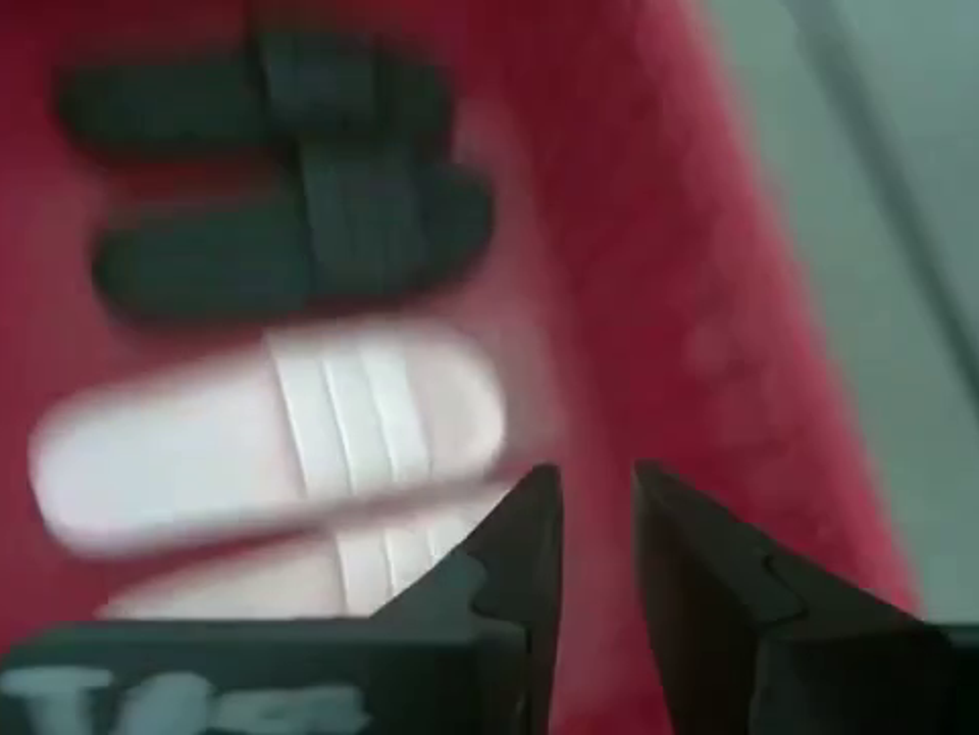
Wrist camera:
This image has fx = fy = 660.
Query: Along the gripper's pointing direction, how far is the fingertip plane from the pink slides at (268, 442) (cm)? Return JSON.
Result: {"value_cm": 23.2}
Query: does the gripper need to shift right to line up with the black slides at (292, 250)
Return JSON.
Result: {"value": false}
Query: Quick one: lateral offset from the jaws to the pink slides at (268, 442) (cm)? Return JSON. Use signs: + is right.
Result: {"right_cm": -15.9}
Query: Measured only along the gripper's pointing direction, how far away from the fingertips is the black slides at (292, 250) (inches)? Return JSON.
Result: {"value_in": 11.4}
